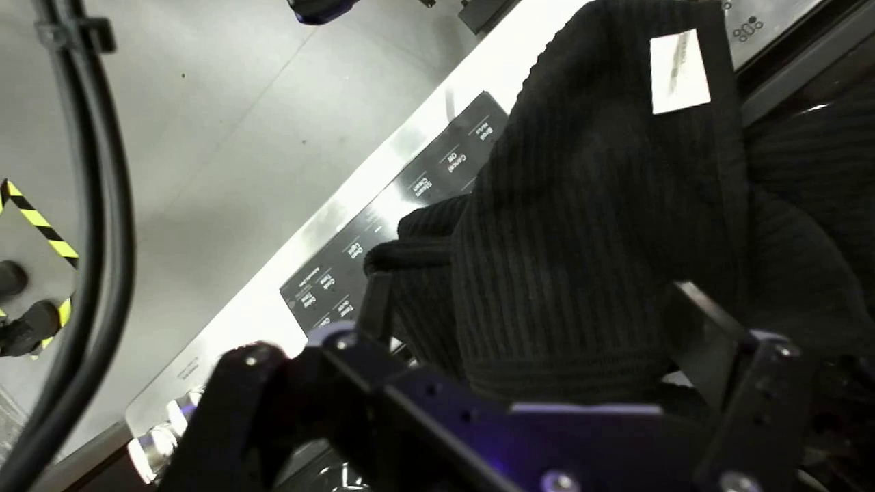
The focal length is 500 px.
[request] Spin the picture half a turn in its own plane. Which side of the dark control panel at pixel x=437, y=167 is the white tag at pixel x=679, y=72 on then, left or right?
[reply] left
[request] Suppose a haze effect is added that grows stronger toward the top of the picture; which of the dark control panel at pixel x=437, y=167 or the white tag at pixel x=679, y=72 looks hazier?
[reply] the white tag
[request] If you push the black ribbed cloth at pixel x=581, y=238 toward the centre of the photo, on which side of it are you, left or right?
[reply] right
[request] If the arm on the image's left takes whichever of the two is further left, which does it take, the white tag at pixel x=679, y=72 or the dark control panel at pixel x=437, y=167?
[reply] the dark control panel
